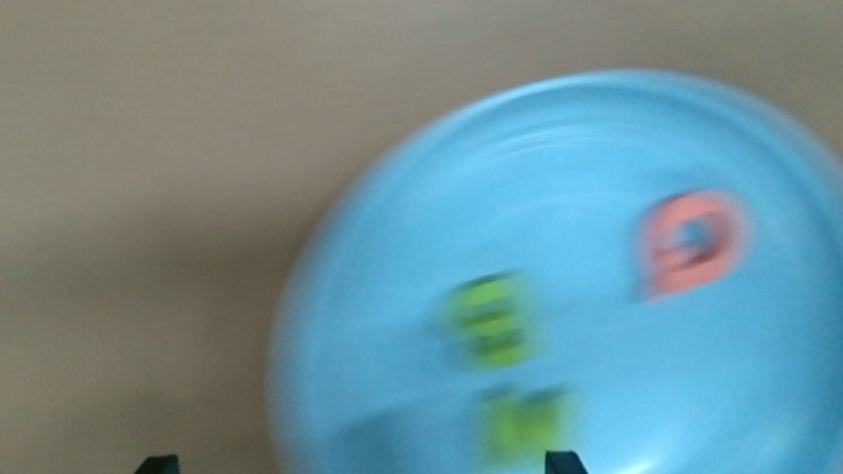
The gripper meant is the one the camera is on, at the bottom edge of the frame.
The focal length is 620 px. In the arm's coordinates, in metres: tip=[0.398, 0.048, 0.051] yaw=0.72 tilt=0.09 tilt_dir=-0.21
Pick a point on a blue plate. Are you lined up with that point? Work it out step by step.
Blue plate: pixel (621, 268)
Where the gripper would land: (362, 382)
Error right in the picture ≈ 0.093 m
Error up in the picture ≈ 0.037 m
Picture right, in the arm's axes = (cos(yaw), sin(yaw)) = (cos(0.72), sin(0.72)) = (0.752, 0.659)
Picture up, in the arm's axes = (-sin(yaw), cos(yaw)) = (-0.659, 0.752)
Move = error right × picture right + error up × picture up = 0.093 × (0.752, 0.659) + 0.037 × (-0.659, 0.752) = (0.046, 0.089) m
Goal = tip + move = (0.398, 0.048) + (0.046, 0.089) = (0.444, 0.137) m
Distance to move = √(0.046² + 0.089²) = 0.100 m
Lined up (within 0.02 m)? 0.100 ≥ 0.02, so no
